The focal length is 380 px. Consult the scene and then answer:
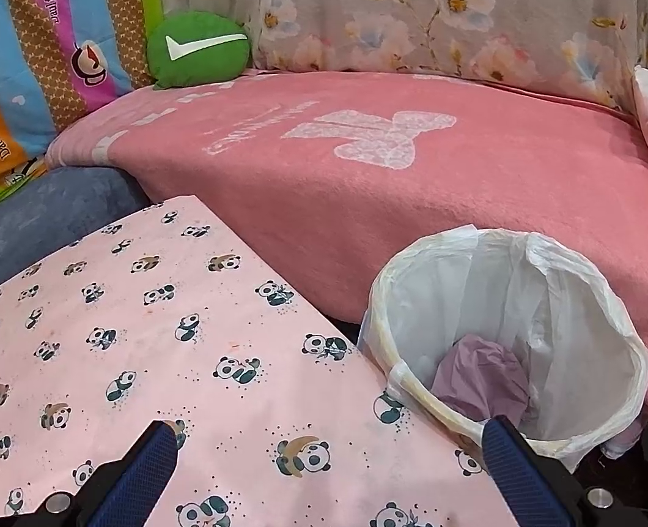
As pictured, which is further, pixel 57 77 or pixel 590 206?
pixel 57 77

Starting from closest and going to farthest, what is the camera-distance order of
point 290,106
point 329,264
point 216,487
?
point 216,487 → point 329,264 → point 290,106

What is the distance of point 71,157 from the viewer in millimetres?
794

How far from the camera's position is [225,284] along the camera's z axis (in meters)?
0.356

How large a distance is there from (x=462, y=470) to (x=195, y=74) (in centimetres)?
125.9

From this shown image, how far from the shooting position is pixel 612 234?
1.077ft

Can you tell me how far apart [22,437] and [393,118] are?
66.6cm

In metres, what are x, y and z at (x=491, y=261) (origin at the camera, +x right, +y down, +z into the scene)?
(0.177, -0.006, 0.373)

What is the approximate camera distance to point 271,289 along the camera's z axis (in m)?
0.344

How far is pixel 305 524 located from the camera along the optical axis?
0.178 m

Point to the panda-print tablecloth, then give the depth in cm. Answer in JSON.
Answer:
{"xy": [137, 353], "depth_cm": 29.2}

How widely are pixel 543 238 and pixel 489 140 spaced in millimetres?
247

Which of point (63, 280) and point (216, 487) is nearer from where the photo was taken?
point (216, 487)

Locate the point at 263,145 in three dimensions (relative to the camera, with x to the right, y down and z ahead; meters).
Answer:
(-0.086, -0.171, 0.524)

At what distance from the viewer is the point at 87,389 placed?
260mm

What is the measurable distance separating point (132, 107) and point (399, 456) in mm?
1098

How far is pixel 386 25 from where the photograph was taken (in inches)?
34.63

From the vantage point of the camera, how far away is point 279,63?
44.26 inches
